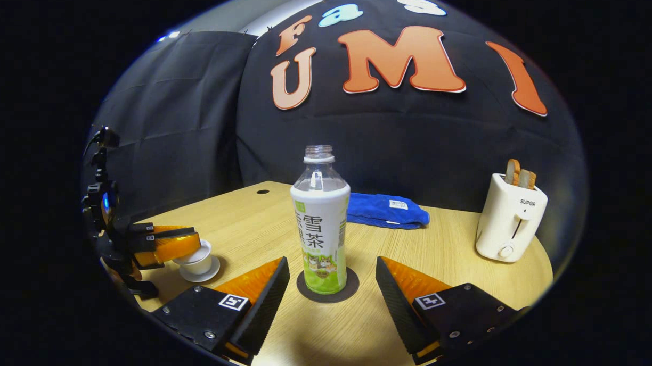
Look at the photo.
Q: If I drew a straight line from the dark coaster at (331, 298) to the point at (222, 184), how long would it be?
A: 37.4 in
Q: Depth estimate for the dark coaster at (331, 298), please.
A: 7.1 in
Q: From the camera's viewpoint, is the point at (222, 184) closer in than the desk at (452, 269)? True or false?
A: false
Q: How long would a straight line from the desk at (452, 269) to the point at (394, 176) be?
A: 12.4 in
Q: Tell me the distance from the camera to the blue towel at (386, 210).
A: 15.3 in
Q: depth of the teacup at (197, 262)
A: 6.7 in
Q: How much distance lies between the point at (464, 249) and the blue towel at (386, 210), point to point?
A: 8.6 in
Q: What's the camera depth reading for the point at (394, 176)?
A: 17.6 in
